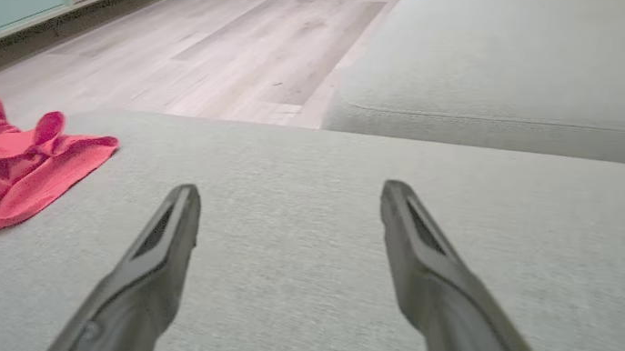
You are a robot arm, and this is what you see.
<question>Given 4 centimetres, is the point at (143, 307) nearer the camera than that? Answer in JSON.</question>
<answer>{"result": false}</answer>
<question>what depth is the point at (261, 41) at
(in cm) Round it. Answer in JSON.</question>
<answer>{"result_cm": 196}</answer>
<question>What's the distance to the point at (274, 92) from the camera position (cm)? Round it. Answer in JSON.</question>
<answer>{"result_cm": 149}</answer>
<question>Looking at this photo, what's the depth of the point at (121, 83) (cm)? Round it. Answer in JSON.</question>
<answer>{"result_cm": 169}</answer>
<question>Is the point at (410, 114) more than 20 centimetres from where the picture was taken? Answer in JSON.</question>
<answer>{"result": true}</answer>
